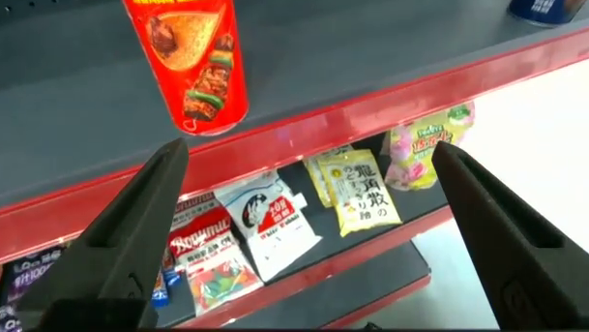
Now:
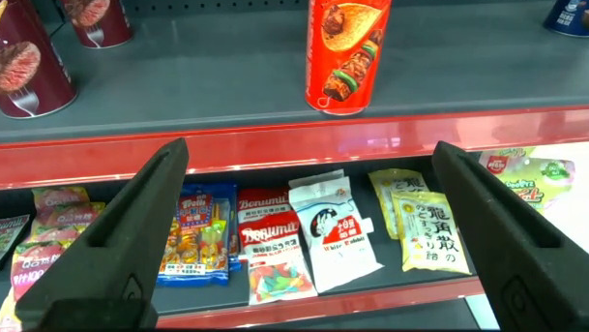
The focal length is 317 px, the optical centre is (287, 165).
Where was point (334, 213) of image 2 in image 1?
[263, 198]
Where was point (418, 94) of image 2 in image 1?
[302, 85]
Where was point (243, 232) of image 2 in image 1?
[173, 243]
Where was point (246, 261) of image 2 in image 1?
[183, 272]
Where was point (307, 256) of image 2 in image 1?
[245, 249]
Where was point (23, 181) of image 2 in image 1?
out of view
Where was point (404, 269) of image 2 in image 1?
[342, 235]
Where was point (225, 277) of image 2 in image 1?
[164, 295]
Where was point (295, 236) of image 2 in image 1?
[228, 233]
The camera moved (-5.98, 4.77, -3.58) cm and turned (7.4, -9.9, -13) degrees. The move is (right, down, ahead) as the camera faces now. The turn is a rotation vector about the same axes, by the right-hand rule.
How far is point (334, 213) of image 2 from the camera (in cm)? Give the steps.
Same point in image 1: (263, 198)
Lens distortion: small
Corrected for the turn = (263, 198) rotated by (-7.4, 9.9, 13) degrees = (306, 240)
Shift in x = 306 - 334 = -28 px
Pixels from centre = 306 - 287 = 19 px
Depth = (focal length · move right - pixels from centre · move ahead) / shift = (317 · (-5.98) - 19 · (-3.58)) / (-28) = (-1895.66 - (-68.02)) / (-28) = -1827.64 / (-28) = 65.3 cm
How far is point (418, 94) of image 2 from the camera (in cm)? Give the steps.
Same point in image 1: (302, 85)
Lens distortion: small
Corrected for the turn = (302, 85) rotated by (-7.4, 9.9, 13) degrees = (370, 137)
Shift in x = 370 - 418 = -48 px
Pixels from centre = 370 - 287 = 83 px
Depth = (focal length · move right - pixels from centre · move ahead) / shift = (317 · (-5.98) - 83 · (-3.58)) / (-48) = (-1895.66 - (-297.14)) / (-48) = -1598.52 / (-48) = 33.3 cm
